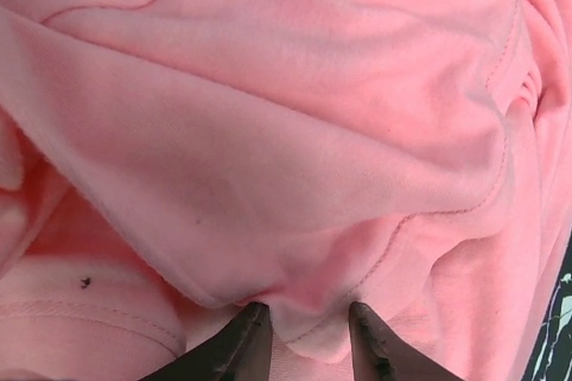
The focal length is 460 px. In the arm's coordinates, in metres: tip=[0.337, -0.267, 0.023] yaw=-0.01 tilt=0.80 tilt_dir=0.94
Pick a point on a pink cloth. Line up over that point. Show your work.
Pink cloth: at (173, 146)
Spot straight below the gripper: (310, 317)
Offset right in the image ~ -0.044 m
Offset up in the image ~ 0.054 m
Image right, in the arm's axes = (cos(yaw), sin(yaw)) = (cos(-0.01), sin(-0.01)) = (1.000, -0.010)
Image up, in the arm's axes = (-sin(yaw), cos(yaw)) = (0.010, 1.000)
Move = offset right * image right + offset up * image up = -0.044 * (1.000, -0.010) + 0.054 * (0.010, 1.000) = (-0.043, 0.054) m
New position = tip + move = (0.337, -0.267) + (-0.043, 0.054) = (0.294, -0.213) m
Distance to move = sqrt((-0.043)**2 + 0.054**2) = 0.069 m
Lined up already (within 0.02 m)? 0.069 >= 0.02, so no
